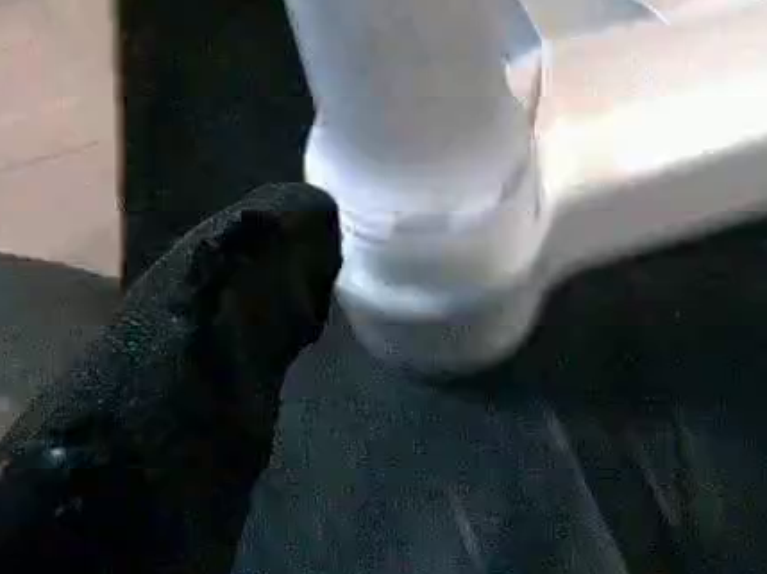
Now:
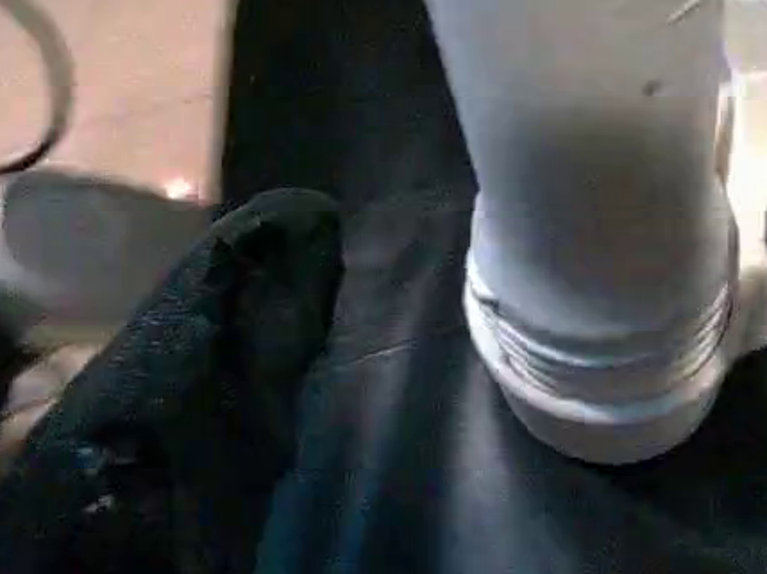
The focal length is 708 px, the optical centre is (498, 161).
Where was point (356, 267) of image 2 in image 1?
hidden
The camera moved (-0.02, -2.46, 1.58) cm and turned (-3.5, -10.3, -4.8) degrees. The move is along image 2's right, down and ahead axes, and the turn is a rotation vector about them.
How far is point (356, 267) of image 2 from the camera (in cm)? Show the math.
In image 1: hidden, so can't triangulate
Estimated depth: about 22.7 cm
